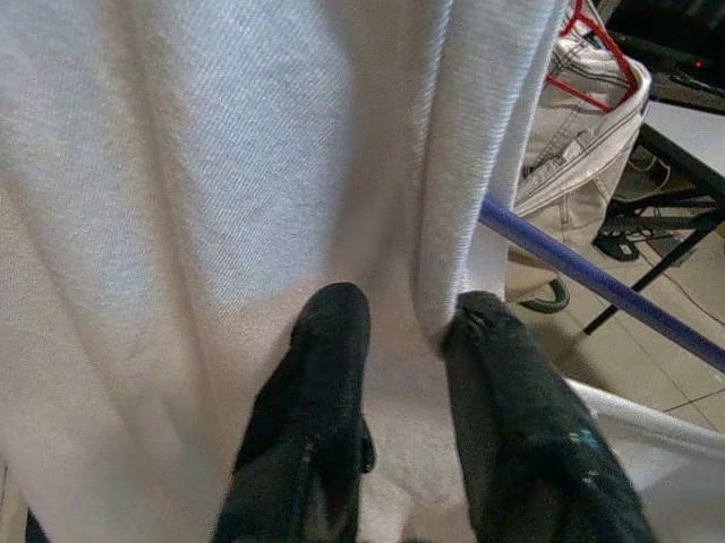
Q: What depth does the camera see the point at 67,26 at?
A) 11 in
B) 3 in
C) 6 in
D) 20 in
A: B
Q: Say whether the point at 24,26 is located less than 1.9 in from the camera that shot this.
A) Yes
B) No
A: B
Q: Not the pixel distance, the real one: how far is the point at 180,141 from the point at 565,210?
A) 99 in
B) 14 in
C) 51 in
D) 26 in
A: D
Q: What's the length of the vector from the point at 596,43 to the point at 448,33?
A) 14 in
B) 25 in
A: B
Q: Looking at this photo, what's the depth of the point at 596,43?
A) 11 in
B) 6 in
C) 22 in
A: C
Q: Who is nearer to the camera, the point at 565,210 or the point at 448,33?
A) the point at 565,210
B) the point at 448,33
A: B
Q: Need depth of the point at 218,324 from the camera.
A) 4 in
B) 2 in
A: A
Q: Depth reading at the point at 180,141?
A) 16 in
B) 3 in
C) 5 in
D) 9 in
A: B
